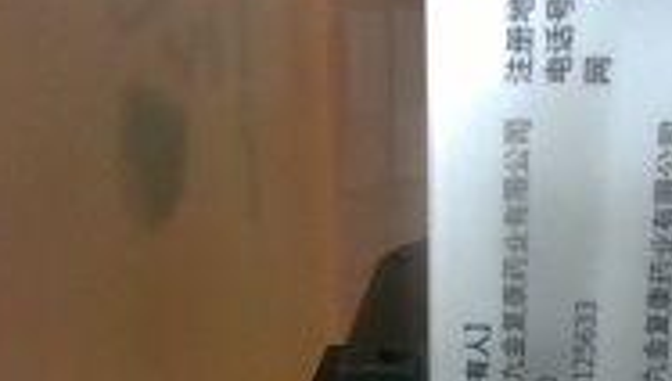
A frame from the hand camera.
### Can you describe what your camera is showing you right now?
A white surface printed with sideways Chinese text fills the right side, with a black part beside it near the bottom and a blurry orange-brown surface on the left.

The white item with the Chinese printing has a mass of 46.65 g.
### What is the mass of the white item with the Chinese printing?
The white item with the Chinese printing has a mass of 46.65 g.

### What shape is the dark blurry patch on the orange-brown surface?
An elongated oval

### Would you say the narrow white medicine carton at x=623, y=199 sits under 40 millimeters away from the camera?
Nope

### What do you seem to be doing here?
I seem to be handling or reaching for a white package with Chinese printing.

